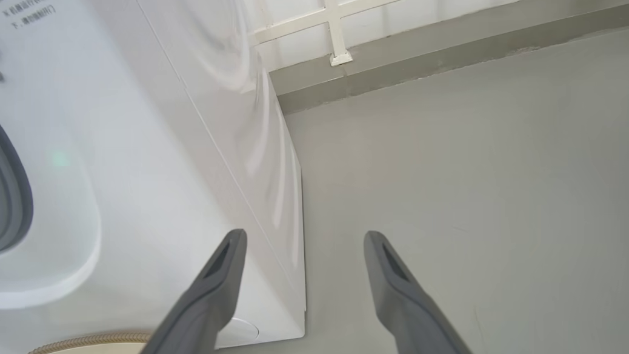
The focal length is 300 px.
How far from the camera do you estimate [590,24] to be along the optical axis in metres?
0.847

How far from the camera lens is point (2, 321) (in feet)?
1.102

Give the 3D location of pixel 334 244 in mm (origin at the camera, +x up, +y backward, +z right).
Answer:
(-121, -529, 37)

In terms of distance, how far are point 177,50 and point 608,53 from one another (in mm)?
1038

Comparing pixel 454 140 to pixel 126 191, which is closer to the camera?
pixel 126 191

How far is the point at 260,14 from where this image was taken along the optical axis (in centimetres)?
85.2

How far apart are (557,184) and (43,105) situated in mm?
672

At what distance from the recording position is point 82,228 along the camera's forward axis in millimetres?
261

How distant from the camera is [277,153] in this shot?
49.1cm

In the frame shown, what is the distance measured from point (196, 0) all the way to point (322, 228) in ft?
1.342

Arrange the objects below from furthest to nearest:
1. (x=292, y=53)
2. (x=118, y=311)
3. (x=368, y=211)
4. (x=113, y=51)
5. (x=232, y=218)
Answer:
(x=292, y=53), (x=368, y=211), (x=118, y=311), (x=232, y=218), (x=113, y=51)

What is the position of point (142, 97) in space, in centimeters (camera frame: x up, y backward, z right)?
(4.9, -17.8, -10.6)

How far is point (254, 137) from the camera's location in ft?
1.266

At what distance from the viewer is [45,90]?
6.66 inches

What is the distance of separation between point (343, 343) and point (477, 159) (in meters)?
0.436

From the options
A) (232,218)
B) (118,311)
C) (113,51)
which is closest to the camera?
(113,51)

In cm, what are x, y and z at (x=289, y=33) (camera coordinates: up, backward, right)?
(41.7, -87.3, -7.1)

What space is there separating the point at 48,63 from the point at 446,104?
809 millimetres

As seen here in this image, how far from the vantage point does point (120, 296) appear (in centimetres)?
30.5

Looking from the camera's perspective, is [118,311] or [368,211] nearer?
[118,311]

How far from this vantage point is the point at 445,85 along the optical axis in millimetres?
863

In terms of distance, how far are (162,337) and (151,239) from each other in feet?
0.733
